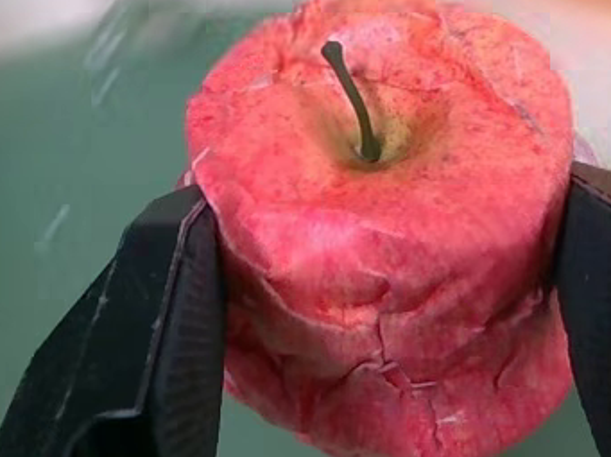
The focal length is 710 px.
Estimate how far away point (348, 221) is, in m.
0.079
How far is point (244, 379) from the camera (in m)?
0.095
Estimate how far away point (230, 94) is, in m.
0.104
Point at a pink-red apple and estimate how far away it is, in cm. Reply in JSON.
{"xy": [398, 339], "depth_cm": 8.3}
